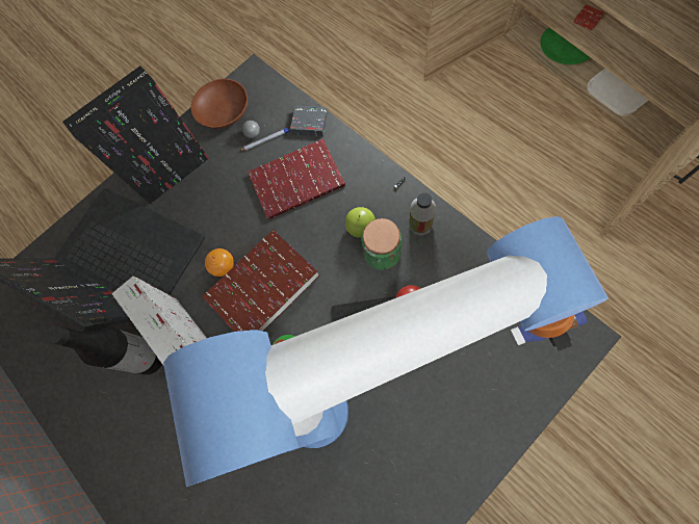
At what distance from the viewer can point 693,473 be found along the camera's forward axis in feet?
4.743

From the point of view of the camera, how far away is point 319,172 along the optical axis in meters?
1.098

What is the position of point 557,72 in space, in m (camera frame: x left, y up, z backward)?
(-0.903, 0.826, -1.964)

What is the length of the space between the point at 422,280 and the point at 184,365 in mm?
682

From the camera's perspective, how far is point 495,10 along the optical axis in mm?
1887

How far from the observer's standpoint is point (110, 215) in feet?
3.652

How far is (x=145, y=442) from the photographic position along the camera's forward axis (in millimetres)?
937

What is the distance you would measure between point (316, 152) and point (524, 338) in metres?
0.652

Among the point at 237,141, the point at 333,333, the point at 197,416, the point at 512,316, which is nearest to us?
the point at 197,416

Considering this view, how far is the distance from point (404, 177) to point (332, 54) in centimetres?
133.3

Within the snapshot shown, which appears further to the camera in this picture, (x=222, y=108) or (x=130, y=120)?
(x=222, y=108)

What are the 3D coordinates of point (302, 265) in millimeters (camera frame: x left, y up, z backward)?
(107, -8, -1002)

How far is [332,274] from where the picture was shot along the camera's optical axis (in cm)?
102.2

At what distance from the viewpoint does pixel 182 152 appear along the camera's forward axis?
1.075m

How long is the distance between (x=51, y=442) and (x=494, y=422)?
94.0 centimetres

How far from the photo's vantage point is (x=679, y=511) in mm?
1416

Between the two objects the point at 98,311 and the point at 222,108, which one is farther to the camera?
the point at 222,108
